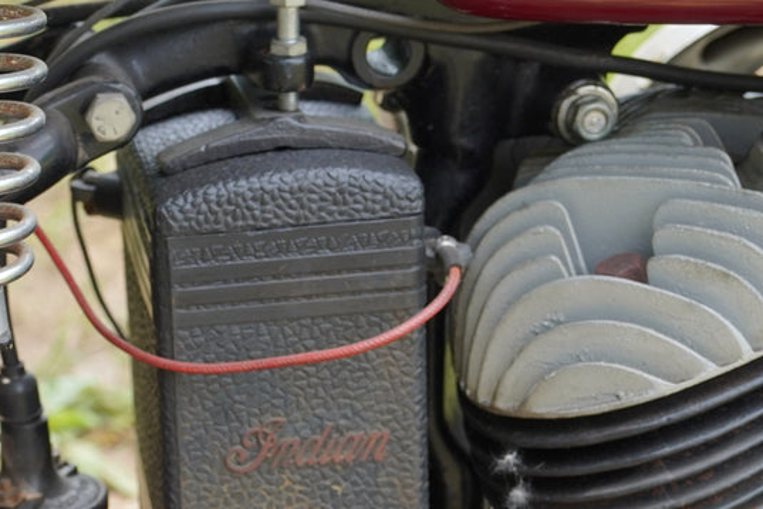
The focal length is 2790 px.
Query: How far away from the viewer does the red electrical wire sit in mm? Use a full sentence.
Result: From the viewpoint of this photo, the red electrical wire is 1118 millimeters away.
